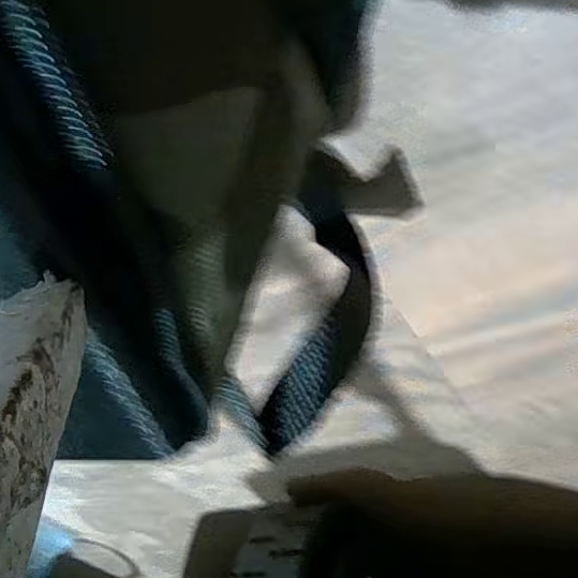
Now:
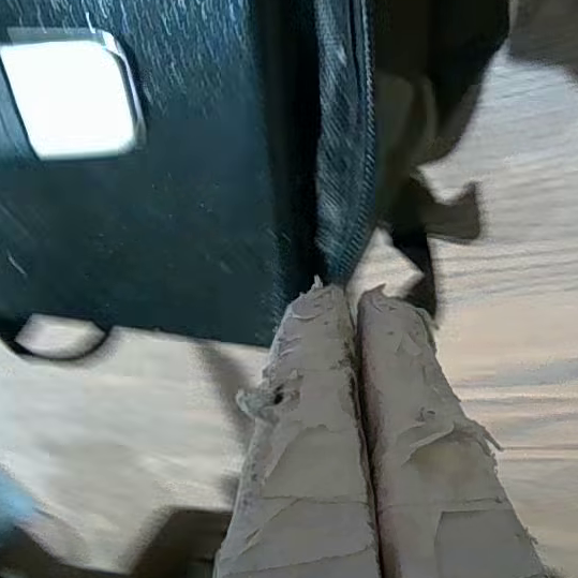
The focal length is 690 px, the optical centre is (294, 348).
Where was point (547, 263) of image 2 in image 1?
[528, 164]
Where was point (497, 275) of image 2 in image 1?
[469, 194]
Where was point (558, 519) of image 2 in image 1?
out of view
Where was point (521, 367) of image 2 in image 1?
[531, 293]
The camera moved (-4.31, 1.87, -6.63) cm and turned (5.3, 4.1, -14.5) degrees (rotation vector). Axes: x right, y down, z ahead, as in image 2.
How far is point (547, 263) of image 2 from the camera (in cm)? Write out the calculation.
In image 1: (528, 164)
Lens distortion: small
Corrected for the turn = (528, 164) rotated by (-5.3, -4.1, 14.5) degrees = (500, 289)
Parallax in x = 500 − 547 = -47 px
Pixels from centre = 500 − 294 = 206 px
Depth = (focal length × move right − pixels from centre × move ahead) / parallax = (690 × (-4.31) − 206 × (-6.63)) / (-47) = (-2973.9 − (-1365.78)) / (-47) = -1608.12 / (-47) = 34.2 cm
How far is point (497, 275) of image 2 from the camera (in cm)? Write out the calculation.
In image 1: (469, 194)
Lens distortion: small
Corrected for the turn = (469, 194) rotated by (-5.3, -4.1, 14.5) degrees = (440, 302)
Parallax in x = 440 − 497 = -57 px
Pixels from centre = 440 − 294 = 146 px
Depth = (focal length × move right − pixels from centre × move ahead) / parallax = (690 × (-4.31) − 146 × (-6.63)) / (-57) = (-2973.9 − (-967.98)) / (-57) = -2005.92 / (-57) = 35.2 cm
